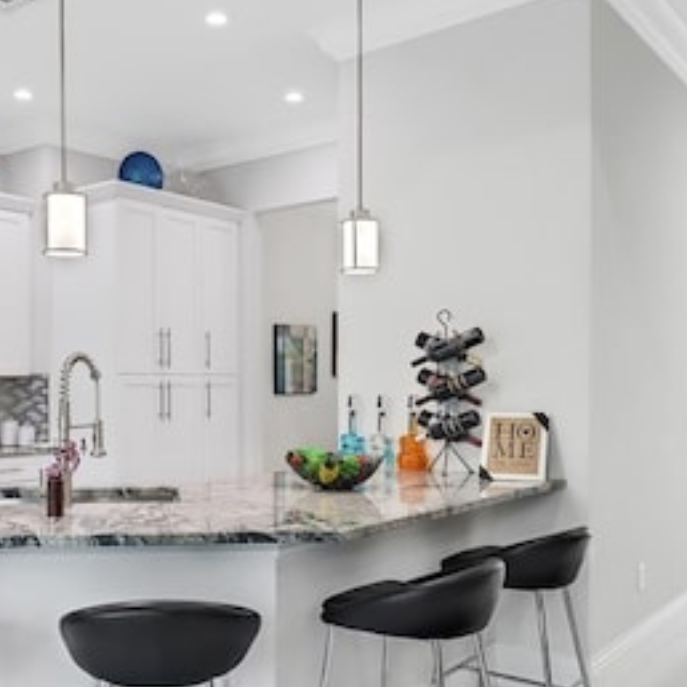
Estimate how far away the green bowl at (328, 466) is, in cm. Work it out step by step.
Edge pixels: (284, 456), (380, 466)
True size ≈ 34.3 cm
Size in pixels = √((380 − 284)² + (466 − 456)²) = 97 px
Focal length ≈ 940 px
Distance = focal length × true size / size in pixels = 940 × 34.3 / 97 = 332.4 cm
